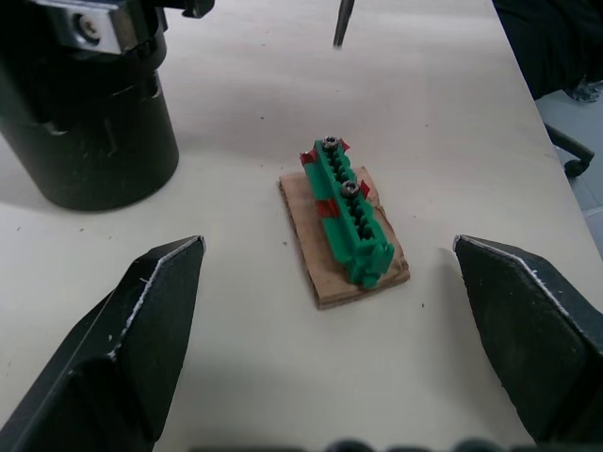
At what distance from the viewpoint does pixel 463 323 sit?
0.307 feet

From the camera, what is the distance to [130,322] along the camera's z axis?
6.1 centimetres

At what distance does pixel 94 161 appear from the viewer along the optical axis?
104 millimetres

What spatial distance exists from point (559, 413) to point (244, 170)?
0.107m

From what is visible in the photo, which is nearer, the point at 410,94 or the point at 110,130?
the point at 110,130

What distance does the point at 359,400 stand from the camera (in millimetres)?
81

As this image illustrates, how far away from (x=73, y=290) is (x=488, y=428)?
0.105 meters

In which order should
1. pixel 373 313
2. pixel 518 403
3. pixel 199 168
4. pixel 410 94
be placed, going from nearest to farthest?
pixel 518 403, pixel 373 313, pixel 199 168, pixel 410 94

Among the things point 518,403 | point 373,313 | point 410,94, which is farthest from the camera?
point 410,94

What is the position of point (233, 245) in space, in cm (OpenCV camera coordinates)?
(-2.1, 0.7, 10.9)

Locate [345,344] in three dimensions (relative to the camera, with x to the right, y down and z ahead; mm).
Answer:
(10, 30, 90)

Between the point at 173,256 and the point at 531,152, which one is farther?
the point at 531,152

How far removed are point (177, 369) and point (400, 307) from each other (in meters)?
0.056

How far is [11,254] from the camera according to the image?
0.104 meters

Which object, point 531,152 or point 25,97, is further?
point 531,152

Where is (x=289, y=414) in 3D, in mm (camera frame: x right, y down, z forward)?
(-3, 41, 78)

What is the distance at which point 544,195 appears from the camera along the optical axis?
126 millimetres

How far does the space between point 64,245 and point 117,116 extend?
42mm

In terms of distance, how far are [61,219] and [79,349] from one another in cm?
7.1

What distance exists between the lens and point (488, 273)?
8.3cm

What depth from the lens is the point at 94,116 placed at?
94 millimetres

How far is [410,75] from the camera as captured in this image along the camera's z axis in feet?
0.598

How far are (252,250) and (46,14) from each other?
71 millimetres
